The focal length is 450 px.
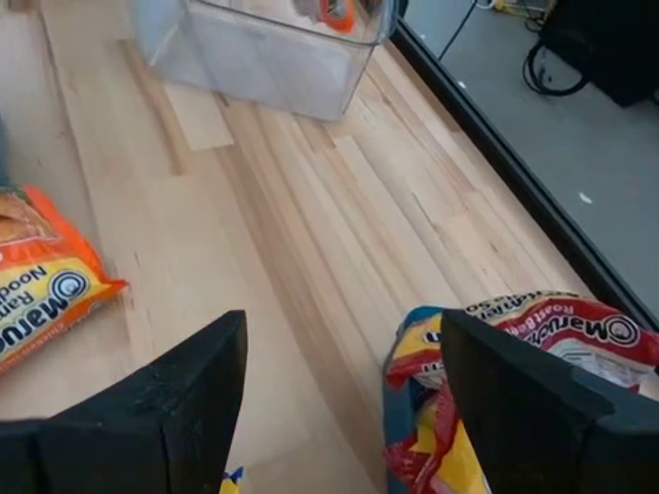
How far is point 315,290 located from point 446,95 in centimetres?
30.6

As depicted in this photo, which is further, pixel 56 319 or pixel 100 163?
pixel 100 163

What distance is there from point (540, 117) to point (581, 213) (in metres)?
0.54

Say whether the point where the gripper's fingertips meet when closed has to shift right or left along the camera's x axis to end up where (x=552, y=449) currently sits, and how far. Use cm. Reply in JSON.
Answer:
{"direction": "right", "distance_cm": 2.8}

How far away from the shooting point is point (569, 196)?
1.85 metres

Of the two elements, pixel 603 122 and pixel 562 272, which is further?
pixel 603 122

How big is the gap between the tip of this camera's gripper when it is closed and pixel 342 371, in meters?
0.23

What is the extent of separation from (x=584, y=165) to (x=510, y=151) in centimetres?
176.8

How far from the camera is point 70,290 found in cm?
28.0

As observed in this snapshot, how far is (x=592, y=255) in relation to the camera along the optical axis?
1.417 ft

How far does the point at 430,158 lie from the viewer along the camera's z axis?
47.4cm

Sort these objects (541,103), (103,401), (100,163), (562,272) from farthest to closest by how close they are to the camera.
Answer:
(541,103), (562,272), (100,163), (103,401)

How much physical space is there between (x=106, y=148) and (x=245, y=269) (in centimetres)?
17.1

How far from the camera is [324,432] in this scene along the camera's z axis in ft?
0.98

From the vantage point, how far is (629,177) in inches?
79.07

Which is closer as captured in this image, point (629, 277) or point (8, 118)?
point (8, 118)

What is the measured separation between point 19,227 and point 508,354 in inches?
12.56

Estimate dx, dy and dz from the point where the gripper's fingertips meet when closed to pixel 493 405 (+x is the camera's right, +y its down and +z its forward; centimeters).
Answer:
(2.5, 1.0, -2.5)

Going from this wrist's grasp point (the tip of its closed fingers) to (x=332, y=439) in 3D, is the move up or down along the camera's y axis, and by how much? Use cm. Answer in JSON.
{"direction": "down", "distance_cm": 11.0}

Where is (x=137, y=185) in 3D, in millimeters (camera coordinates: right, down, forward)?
(-164, -52, 372)

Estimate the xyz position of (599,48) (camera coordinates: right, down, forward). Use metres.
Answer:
(1.257, -0.926, 2.125)

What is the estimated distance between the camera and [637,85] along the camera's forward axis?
7.134 ft

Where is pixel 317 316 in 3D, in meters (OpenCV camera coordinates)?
(-0.009, 0.053, 0.344)

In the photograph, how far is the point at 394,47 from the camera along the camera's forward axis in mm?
575

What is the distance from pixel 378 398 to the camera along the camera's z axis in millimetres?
320

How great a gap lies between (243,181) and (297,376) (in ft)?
0.60

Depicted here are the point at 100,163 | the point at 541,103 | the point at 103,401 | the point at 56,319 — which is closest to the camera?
the point at 103,401
